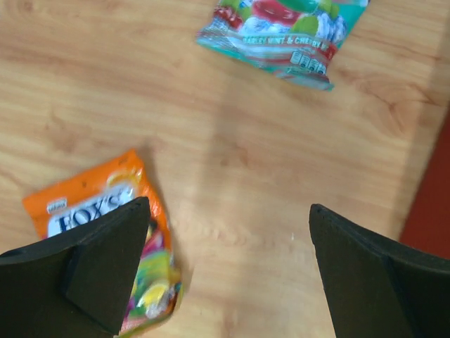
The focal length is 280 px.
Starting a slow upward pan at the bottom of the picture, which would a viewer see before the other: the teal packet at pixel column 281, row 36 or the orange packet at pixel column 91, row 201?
the orange packet
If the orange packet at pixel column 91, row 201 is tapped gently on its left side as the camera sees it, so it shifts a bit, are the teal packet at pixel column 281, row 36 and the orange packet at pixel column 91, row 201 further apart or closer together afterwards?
closer together
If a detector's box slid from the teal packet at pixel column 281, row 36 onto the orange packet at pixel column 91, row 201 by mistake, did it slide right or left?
left
